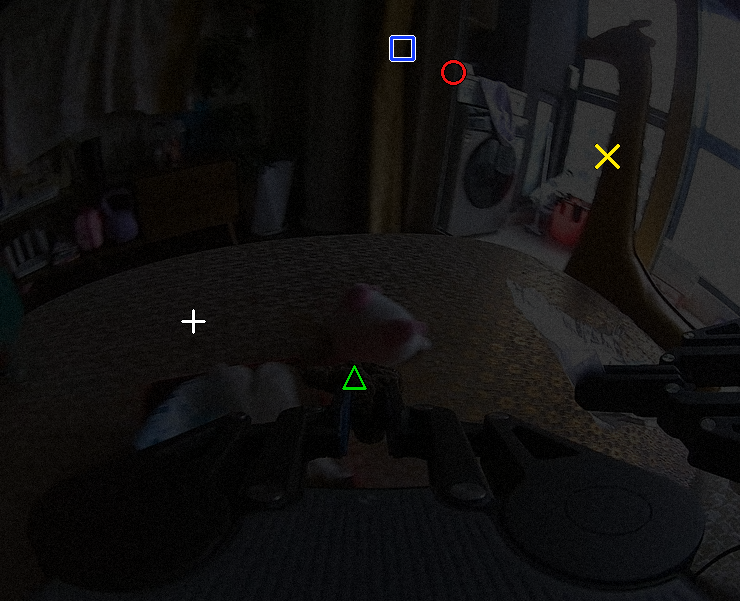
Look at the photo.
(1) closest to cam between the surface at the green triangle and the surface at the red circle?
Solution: surface at the green triangle
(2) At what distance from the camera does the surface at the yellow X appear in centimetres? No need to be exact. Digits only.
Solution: 72
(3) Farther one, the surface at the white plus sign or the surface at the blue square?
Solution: surface at the blue square
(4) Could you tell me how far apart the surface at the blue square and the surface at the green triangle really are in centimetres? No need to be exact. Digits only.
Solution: 169
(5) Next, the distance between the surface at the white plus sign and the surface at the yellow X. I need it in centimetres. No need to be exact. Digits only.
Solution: 105
